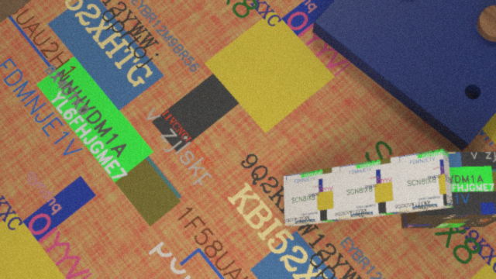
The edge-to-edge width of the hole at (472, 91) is 1.3 cm.
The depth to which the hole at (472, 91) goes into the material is 1.9 cm.
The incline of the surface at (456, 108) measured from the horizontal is 0°.
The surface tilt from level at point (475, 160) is 0°.
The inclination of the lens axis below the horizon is 75°.
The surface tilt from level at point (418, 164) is 37°.
